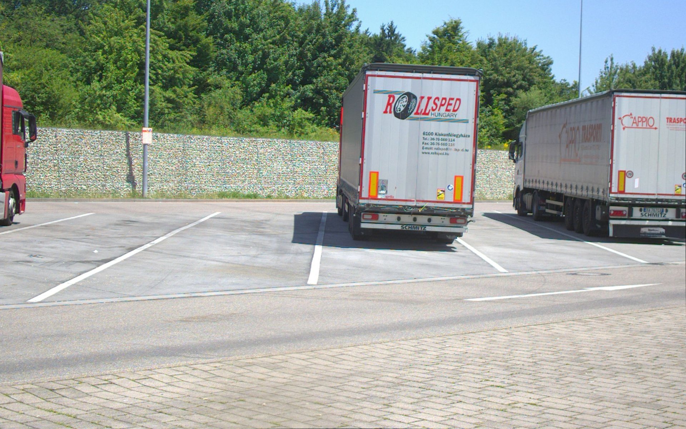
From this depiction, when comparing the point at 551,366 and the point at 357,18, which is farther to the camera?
the point at 357,18

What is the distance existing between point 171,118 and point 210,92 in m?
4.16

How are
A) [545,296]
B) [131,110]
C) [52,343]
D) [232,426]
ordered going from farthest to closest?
1. [131,110]
2. [545,296]
3. [52,343]
4. [232,426]

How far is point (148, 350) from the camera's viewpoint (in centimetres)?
1086

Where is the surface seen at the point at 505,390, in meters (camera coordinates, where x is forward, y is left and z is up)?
(8.50, -1.15, -1.24)

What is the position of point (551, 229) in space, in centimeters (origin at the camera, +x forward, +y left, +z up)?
(3705, -638, -58)

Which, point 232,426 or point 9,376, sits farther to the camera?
point 9,376

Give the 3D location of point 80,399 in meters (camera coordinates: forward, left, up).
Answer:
(7.78, 1.65, -1.20)

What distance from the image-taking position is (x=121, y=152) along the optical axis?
47.9 meters

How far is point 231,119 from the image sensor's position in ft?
174

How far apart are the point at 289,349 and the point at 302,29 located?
162ft

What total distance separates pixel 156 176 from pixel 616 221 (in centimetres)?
2025

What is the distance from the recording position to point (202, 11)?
55.9 m

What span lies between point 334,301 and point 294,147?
38267 millimetres

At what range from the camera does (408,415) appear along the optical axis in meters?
7.63

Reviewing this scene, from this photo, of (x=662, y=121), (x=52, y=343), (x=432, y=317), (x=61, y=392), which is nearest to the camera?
(x=61, y=392)

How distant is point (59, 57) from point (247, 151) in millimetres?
8719

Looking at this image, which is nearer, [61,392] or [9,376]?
[61,392]

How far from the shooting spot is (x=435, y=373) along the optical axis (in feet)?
30.1

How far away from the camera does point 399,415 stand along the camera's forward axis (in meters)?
7.53

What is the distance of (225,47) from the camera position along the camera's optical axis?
56312 mm

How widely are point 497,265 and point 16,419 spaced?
17.4 meters

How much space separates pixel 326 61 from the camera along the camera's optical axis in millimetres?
59733
